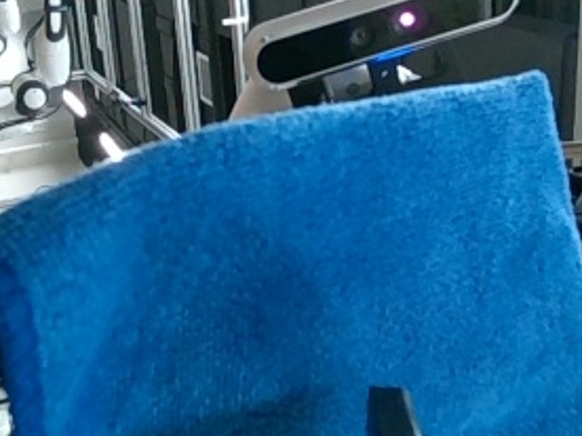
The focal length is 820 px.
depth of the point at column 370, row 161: 15.8 cm
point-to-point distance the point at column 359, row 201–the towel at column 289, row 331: 2.8 cm
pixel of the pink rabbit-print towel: Not in view
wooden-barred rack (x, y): Wooden-barred rack not visible
